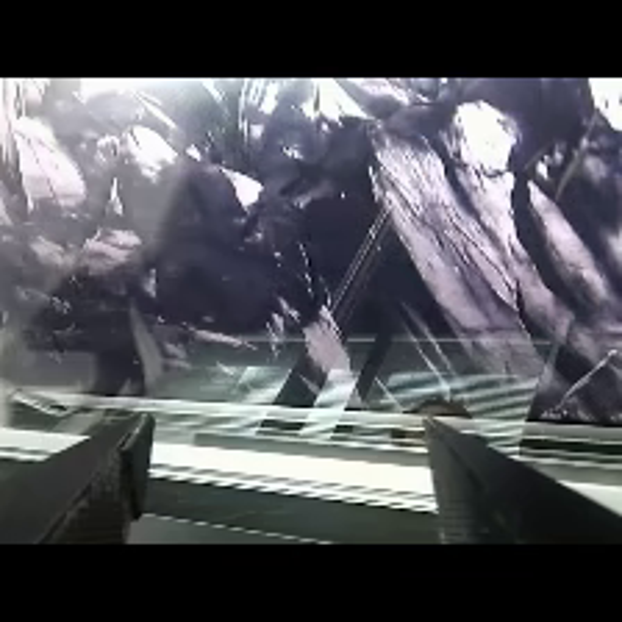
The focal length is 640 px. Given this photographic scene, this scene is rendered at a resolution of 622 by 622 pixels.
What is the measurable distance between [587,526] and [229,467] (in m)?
0.404

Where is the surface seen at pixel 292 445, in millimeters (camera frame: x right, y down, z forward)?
(16, 74, 468)

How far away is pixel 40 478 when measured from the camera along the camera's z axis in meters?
0.120

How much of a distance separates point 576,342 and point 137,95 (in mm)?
266

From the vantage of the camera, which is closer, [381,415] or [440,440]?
[440,440]

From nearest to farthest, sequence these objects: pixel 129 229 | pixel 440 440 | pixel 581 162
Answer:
1. pixel 440 440
2. pixel 581 162
3. pixel 129 229

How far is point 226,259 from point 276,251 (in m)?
0.035

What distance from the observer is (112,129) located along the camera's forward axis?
357 millimetres

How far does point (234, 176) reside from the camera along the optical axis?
35.0 cm

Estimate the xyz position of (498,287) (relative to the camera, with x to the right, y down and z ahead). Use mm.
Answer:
(119, -30, 332)

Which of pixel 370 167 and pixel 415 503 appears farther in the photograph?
pixel 415 503

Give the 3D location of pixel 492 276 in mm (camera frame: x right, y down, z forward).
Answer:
(115, -36, 330)

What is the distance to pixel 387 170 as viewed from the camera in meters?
0.316

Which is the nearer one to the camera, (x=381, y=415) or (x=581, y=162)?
(x=581, y=162)

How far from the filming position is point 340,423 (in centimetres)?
43.8

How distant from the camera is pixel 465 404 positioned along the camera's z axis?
0.388 metres

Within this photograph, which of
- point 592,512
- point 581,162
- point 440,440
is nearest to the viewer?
point 592,512

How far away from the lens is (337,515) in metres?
0.461

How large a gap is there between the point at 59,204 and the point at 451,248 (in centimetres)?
24.1

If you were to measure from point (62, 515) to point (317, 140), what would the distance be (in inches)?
9.86

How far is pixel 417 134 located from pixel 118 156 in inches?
6.74

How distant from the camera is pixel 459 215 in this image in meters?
0.316

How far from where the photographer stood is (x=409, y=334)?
372mm
